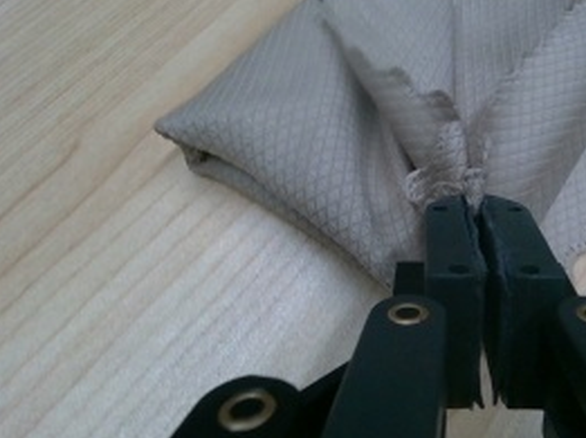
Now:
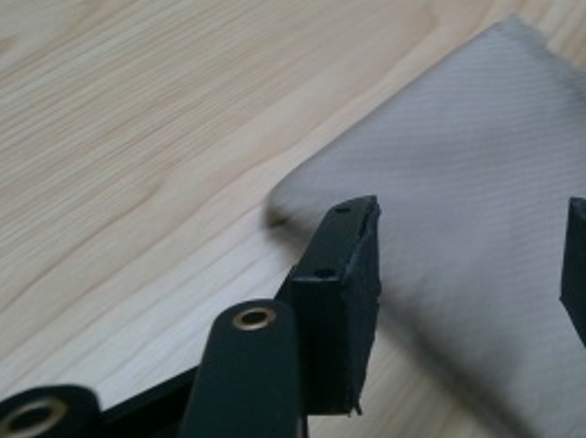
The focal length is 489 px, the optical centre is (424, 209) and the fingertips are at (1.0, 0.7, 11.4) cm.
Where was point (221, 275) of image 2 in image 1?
[154, 222]
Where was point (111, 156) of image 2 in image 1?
[23, 122]
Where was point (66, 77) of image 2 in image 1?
out of view
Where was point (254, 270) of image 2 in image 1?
[190, 212]
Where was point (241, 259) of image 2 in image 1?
[174, 202]
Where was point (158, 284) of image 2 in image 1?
[90, 242]
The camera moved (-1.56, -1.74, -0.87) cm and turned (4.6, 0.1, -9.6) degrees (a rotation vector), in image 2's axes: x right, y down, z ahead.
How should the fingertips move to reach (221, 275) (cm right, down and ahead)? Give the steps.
Same point in image 1: (154, 222)
Lens distortion: small
Corrected for the turn = (154, 222) rotated by (-4.6, -0.1, 9.6) degrees = (151, 216)
Parallax in x = 151 - 221 = -70 px
Pixels from centre = 151 - 424 = -273 px
Depth = (focal length * move right - pixels from centre * move ahead) / parallax = (489 * (-1.56) - (-273) * (-0.87)) / (-70) = (-762.84 - 237.51) / (-70) = -1000.35 / (-70) = 14.3 cm
Right of the camera = (x - centre x) * depth / focal length = (221 - 424) * 14.3 / 489 = -5.9 cm
Down from the camera = (y - centre y) * depth / focal length = (275 - 209) * 14.3 / 489 = 1.9 cm
Offset = (right, down, depth) - fingertips = (-5.9, 1.9, 14.3) - (1.0, 0.7, 11.4) = (-6.9, 1.2, 2.9) cm
Is that point where the fingertips would close? no
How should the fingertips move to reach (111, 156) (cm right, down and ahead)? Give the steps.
Same point in image 1: (23, 122)
Lens distortion: small
Corrected for the turn = (23, 122) rotated by (-4.6, -0.1, 9.6) degrees = (45, 97)
Parallax in x = 45 - 111 = -66 px
Pixels from centre = 45 - 424 = -379 px
Depth = (focal length * move right - pixels from centre * move ahead) / parallax = (489 * (-1.56) - (-379) * (-0.87)) / (-66) = (-762.84 - 329.73) / (-66) = -1092.57 / (-66) = 16.6 cm
Right of the camera = (x - centre x) * depth / focal length = (111 - 424) * 16.6 / 489 = -10.6 cm
Down from the camera = (y - centre y) * depth / focal length = (156 - 209) * 16.6 / 489 = -1.8 cm
Offset = (right, down, depth) - fingertips = (-10.6, -1.8, 16.6) - (1.0, 0.7, 11.4) = (-11.6, -2.5, 5.2) cm
Is that point where the fingertips would close? no
